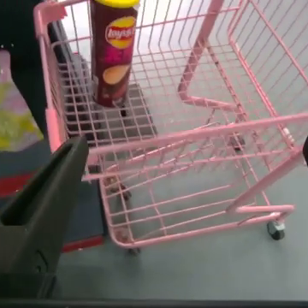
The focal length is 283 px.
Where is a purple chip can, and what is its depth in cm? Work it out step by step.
Position in the image: (112, 47)
Endpoints: (92, 53), (132, 53)
Apparent span = 132 - 92 = 40 px
Actual span ≈ 5.8 cm
Distance from the camera = focal length * actual span / apparent span = 283 * 5.8 / 40 = 41.0 cm
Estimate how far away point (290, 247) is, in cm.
104.8
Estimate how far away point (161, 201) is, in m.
1.02
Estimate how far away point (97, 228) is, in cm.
88.4
